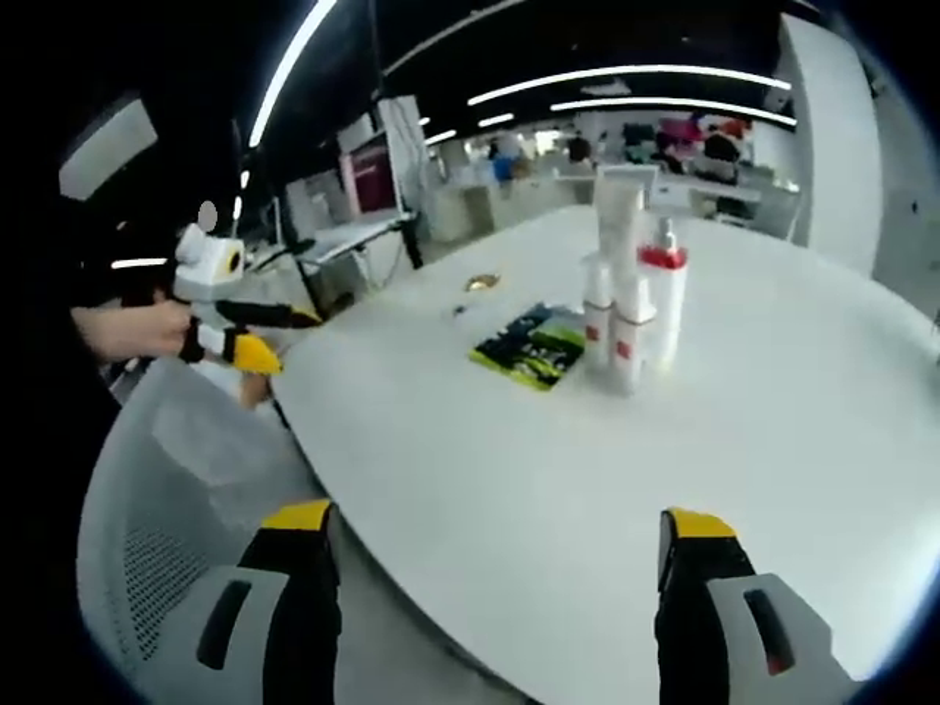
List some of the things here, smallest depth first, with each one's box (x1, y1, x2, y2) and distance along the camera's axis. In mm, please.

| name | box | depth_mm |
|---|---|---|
| white bottle | [639, 217, 689, 372] | 217 |
| white tube | [615, 185, 648, 279] | 225 |
| white bottle | [611, 275, 657, 395] | 227 |
| white bottle | [583, 253, 612, 372] | 250 |
| green and black packet | [470, 303, 585, 391] | 359 |

